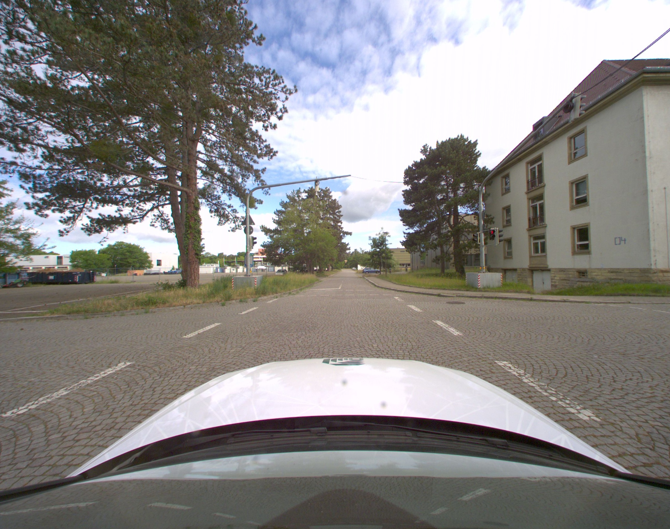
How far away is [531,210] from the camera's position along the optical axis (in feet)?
77.7

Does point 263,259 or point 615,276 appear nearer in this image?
point 615,276

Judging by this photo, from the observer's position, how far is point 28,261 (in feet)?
80.2

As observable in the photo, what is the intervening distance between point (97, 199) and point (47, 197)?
3.18 metres

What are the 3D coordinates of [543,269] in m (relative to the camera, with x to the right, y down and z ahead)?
(18.42, 0.62, 22.70)

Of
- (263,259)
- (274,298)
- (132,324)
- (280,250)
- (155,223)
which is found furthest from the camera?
(280,250)

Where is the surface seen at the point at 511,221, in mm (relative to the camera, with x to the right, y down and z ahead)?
(18228, -4381, 26655)

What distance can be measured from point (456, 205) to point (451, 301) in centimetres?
2071

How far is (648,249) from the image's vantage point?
14.4 metres

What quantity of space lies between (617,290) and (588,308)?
7883mm

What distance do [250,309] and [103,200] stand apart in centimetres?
1514

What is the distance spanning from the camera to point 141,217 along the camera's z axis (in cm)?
1665

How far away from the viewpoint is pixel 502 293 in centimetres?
1294

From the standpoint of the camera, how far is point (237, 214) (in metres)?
20.3

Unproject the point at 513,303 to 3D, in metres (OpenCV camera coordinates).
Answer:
(6.78, 1.57, 9.77)

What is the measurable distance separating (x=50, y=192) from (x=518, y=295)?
23812mm

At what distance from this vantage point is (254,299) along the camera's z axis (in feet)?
40.5

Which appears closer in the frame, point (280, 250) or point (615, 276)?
point (615, 276)

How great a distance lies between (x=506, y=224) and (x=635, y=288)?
15.9m

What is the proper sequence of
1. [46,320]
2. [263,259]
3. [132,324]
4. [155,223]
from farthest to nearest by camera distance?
[263,259]
[155,223]
[46,320]
[132,324]

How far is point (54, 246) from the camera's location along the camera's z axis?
2448cm

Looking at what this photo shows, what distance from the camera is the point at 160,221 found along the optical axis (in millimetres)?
19339

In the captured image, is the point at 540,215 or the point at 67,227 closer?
the point at 67,227
